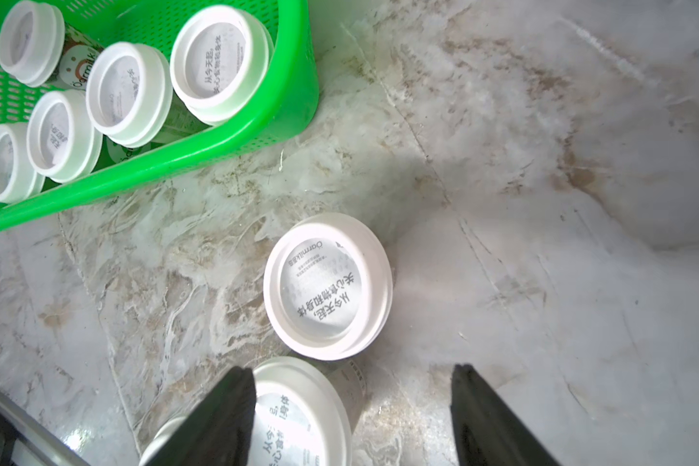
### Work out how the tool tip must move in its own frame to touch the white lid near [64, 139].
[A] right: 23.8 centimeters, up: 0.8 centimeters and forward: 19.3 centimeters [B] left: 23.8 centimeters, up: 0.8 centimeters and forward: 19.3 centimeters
[B] left: 23.8 centimeters, up: 0.8 centimeters and forward: 19.3 centimeters

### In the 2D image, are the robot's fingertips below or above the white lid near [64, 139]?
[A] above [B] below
[B] below

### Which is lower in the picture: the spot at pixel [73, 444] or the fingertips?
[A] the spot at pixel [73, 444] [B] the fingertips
[A] the spot at pixel [73, 444]

